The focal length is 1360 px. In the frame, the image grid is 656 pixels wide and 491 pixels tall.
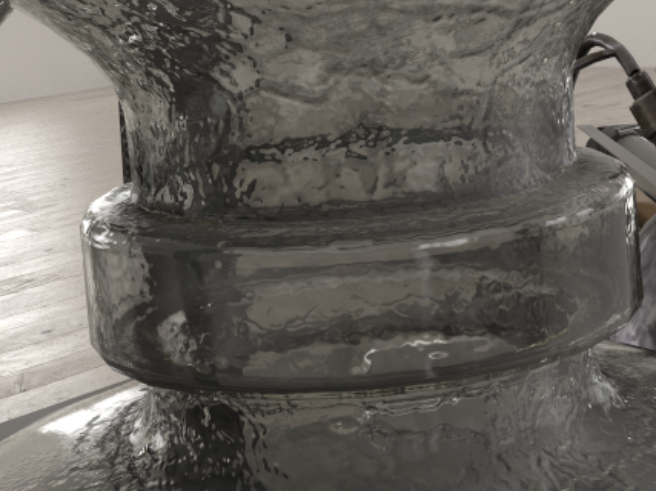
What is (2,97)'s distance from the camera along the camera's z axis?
12246 mm

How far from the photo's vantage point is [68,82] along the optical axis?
41.7 ft

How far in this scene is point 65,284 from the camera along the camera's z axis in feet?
16.6

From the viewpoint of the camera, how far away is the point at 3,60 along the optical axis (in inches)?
481

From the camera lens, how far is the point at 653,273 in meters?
0.41

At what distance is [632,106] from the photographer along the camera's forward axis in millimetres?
447

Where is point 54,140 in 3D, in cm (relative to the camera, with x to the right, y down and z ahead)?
(-185, -71, 923)

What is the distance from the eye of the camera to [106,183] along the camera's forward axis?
7247 millimetres

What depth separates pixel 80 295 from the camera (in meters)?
4.87

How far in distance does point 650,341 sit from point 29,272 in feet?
16.6

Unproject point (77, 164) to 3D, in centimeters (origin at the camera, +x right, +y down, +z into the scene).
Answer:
(-146, -47, 800)

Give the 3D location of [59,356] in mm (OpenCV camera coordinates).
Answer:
(-794, 319, 4147)

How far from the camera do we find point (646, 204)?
0.96 m
